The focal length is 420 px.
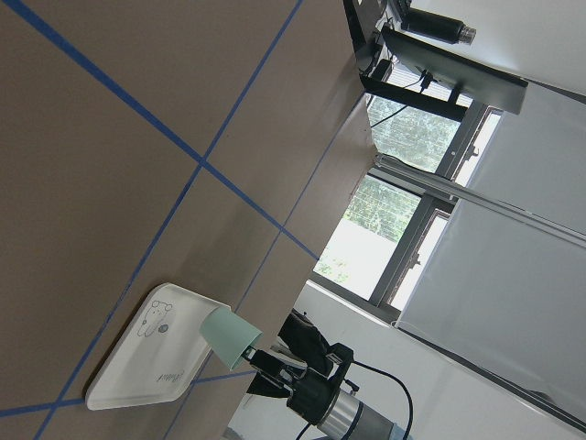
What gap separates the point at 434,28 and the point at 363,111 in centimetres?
49.1

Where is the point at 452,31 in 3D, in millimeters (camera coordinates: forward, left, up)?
(1330, -501, 596)

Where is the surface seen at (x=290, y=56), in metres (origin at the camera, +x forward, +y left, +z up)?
(0.708, 0.004, 0.275)

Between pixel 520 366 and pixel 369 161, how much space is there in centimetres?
161.8

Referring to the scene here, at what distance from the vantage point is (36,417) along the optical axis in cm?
57.3

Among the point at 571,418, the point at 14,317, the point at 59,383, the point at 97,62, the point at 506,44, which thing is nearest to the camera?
the point at 97,62

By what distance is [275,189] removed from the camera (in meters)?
0.876

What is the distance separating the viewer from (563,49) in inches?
83.46

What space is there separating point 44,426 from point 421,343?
2.113m

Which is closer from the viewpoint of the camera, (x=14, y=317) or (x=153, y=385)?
(x=14, y=317)

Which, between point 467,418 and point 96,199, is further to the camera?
point 467,418

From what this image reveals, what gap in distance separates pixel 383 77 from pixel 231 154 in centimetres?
72.5

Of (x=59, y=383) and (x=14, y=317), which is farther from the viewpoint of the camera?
(x=59, y=383)

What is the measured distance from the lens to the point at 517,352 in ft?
7.418

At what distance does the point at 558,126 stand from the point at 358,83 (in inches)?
78.13

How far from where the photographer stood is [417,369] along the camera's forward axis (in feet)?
7.653

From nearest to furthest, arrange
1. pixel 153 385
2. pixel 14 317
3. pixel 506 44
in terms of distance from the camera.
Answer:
pixel 14 317 → pixel 153 385 → pixel 506 44

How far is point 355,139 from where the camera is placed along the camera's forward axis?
1158 millimetres

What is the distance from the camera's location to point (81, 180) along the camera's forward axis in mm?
468

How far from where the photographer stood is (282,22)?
64.6 cm

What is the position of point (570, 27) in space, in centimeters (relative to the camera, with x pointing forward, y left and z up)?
(193.9, -127.7, 89.1)

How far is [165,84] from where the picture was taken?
50.9 centimetres

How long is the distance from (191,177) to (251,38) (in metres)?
0.217
